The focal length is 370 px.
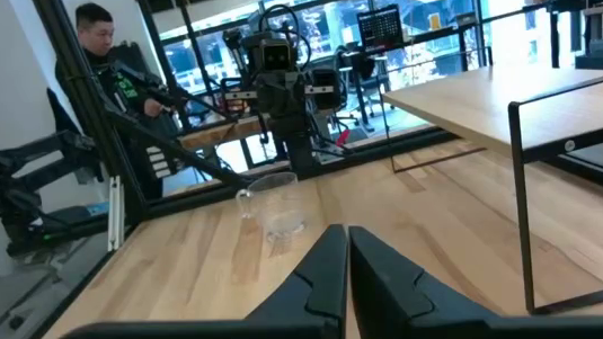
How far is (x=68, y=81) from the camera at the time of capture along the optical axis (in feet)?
2.198

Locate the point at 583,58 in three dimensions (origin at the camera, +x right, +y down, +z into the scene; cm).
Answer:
(242.1, -96.0, 303.6)

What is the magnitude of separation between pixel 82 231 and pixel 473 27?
12.501 feet

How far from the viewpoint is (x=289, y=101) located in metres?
0.563

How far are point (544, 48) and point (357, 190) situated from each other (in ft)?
12.602

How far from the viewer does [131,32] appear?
3.386 m

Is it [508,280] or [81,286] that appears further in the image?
[81,286]

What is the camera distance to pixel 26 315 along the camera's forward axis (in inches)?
20.02

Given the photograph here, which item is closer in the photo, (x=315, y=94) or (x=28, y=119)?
(x=315, y=94)

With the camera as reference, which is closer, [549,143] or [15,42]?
[549,143]

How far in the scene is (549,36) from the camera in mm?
3439

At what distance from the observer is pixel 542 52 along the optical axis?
3.489 meters

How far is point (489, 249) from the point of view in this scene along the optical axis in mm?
380

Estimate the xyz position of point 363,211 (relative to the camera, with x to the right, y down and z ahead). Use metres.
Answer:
(0.094, 0.063, 0.551)

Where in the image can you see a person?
(97, 33)

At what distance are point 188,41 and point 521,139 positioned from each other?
3997mm

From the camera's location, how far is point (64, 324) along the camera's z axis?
1.525 ft

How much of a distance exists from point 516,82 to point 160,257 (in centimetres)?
55.3
